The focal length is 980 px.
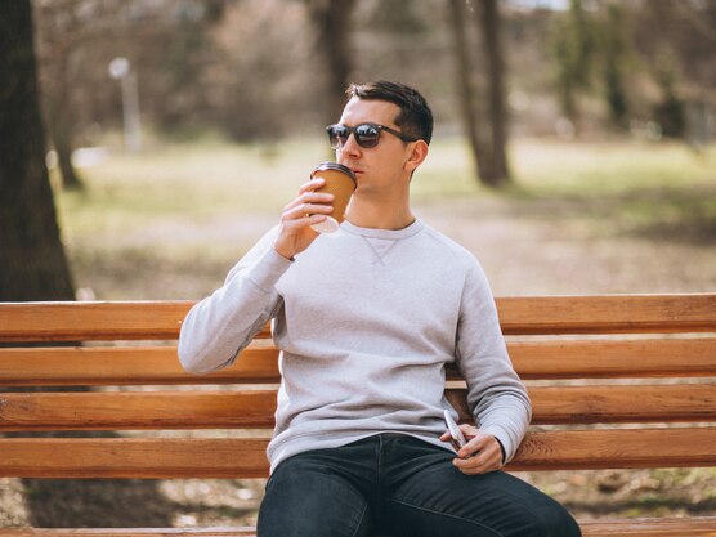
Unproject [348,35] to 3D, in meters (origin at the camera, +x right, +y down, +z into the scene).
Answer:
(-0.17, -4.05, 16.96)

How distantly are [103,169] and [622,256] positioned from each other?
24940 mm

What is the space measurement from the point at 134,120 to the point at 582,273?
1653 inches

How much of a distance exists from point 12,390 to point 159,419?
1543 mm

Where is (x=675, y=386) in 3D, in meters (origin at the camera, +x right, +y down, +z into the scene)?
(1.09, 0.41, 3.33)

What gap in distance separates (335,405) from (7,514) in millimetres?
2263

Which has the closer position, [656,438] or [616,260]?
[656,438]

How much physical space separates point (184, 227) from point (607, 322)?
14129 mm

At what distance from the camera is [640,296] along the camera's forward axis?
331 cm

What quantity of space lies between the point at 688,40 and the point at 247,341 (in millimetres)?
44643

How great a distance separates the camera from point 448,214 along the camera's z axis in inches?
702

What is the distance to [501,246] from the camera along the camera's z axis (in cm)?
1373

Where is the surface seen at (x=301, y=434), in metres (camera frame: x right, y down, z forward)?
(-0.16, 0.49, 2.87)

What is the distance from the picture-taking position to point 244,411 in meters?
3.27

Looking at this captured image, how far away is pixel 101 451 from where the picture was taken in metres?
3.26

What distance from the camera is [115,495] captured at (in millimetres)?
4838

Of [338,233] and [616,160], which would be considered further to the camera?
[616,160]

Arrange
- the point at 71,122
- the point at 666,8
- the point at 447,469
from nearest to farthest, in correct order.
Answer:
1. the point at 447,469
2. the point at 71,122
3. the point at 666,8

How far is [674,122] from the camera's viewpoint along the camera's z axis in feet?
135

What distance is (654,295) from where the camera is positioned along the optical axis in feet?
10.8

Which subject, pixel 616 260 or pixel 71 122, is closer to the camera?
pixel 616 260

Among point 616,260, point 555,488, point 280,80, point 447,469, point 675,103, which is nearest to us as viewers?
point 447,469

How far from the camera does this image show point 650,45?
4537 centimetres
